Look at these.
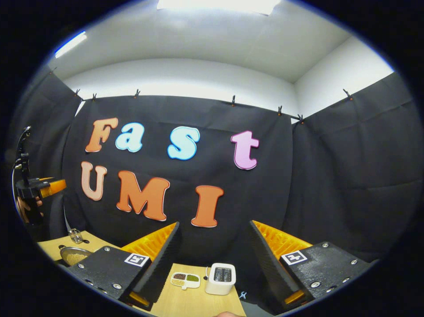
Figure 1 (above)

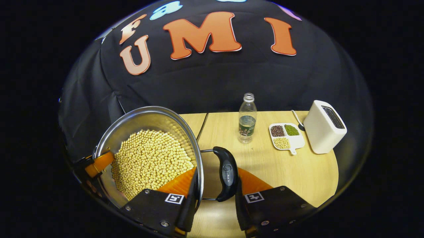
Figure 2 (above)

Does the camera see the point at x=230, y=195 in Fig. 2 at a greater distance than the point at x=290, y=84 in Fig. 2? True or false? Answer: false
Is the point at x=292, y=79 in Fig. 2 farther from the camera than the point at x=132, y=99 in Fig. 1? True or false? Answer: false
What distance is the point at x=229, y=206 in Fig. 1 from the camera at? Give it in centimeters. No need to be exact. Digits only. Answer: 62
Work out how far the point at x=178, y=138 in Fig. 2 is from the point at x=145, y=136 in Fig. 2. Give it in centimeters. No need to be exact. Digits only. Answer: 9
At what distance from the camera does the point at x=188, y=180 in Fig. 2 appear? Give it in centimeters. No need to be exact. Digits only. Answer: 10
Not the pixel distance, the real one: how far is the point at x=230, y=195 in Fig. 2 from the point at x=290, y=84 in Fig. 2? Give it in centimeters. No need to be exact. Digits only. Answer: 73
